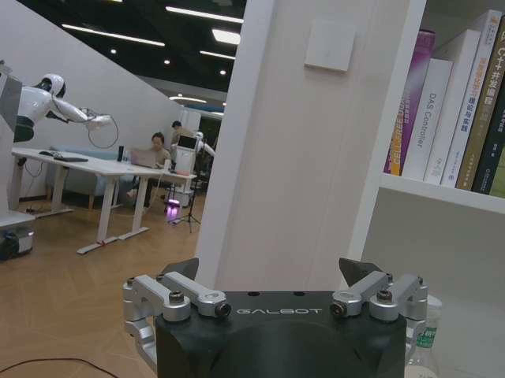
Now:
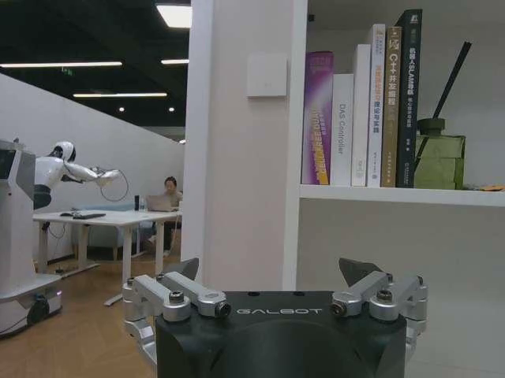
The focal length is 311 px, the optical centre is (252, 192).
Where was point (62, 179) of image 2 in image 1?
[47, 114]
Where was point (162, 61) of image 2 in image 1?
[166, 8]
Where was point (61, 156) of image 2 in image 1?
[49, 89]
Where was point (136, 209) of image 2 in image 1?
[119, 159]
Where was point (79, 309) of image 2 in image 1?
[50, 253]
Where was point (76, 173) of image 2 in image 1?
[64, 111]
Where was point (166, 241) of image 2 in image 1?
[147, 198]
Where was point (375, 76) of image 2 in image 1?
[476, 70]
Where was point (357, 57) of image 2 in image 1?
[462, 43]
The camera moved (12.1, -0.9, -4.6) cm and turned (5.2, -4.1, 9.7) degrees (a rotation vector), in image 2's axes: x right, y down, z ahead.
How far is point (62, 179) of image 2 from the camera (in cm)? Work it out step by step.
Same point in image 1: (47, 114)
Lens distortion: small
Without the rotation = (47, 114) rotated by (-5.2, 4.1, -9.7) degrees = (73, 178)
Parallax in x = 73 - 62 = 11 px
Pixels from centre = 73 - 252 = -179 px
Depth = (focal length × move right - pixels from centre × move ahead) / parallax = (311 × 12.1 - (-179) × (-4.6)) / 11 = (3763.1 - 823.4) / 11 = 2939.7 / 11 = 267.2 cm
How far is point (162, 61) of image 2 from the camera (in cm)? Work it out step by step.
Same point in image 1: (166, 8)
Lens distortion: small
Without the rotation = (166, 8) rotated by (-5.2, 4.1, -9.7) degrees = (167, 61)
Parallax in x = 167 - 162 = 5 px, too small to triangulate
Depth by eye ≈ 589.8 cm
